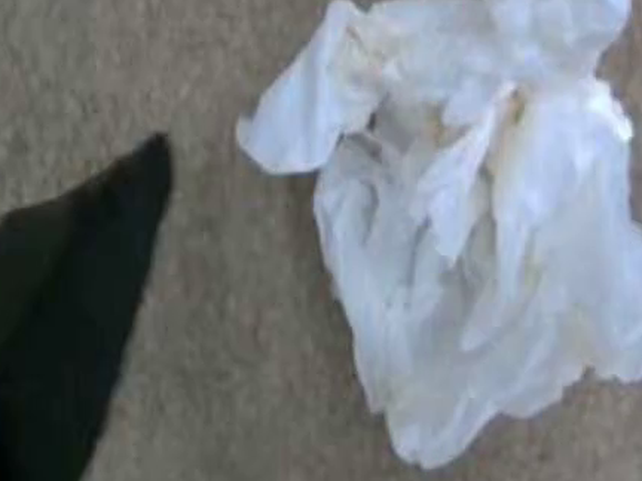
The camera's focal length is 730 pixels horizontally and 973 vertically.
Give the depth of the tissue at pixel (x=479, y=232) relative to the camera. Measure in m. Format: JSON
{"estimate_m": 0.123}
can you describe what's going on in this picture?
a crumpled, white, slightly see-through piece of thin material is lying on a plain grayish-brown surface. it has some faint yellowish stains, and a dark pointed shape, probably a gripper finger, pokes in from the left. the picture is a bit blurry.
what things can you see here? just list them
crumpled white plastic or tissue, dark pointed gripper tip, grayish-brown surface
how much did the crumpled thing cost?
i can't tell its price from a photo.
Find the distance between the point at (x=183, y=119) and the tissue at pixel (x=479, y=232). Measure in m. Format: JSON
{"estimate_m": 0.058}
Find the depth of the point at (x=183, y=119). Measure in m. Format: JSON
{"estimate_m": 0.140}
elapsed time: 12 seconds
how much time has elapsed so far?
12 seconds have elapsed.
